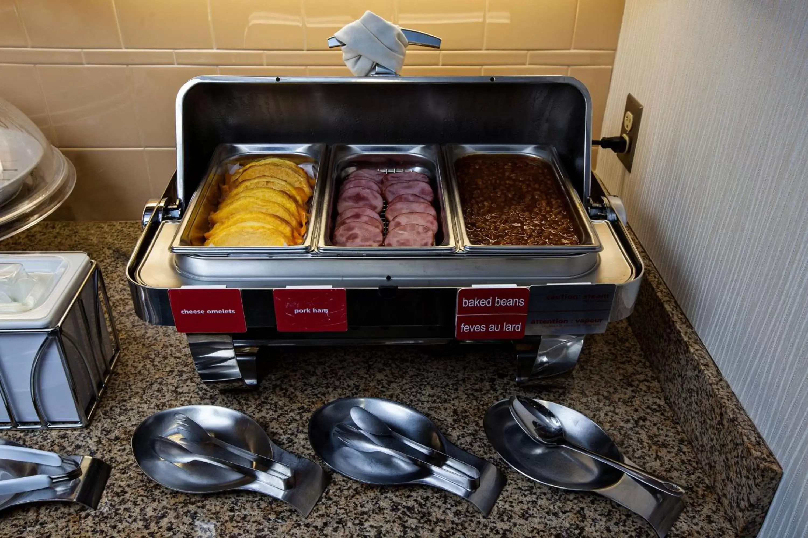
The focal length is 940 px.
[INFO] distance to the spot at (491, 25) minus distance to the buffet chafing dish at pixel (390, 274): 32.3 cm
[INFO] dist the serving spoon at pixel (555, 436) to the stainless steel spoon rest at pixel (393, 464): 19.6 cm
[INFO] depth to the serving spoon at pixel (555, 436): 111.4 cm
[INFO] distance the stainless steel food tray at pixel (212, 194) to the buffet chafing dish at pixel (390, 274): 31.5 cm
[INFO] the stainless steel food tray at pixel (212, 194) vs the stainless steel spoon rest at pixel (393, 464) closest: the stainless steel spoon rest
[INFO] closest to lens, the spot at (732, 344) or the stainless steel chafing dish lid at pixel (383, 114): the spot at (732, 344)
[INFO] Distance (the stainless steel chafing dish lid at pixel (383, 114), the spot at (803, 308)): 63.3 cm
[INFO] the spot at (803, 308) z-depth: 95.7 cm
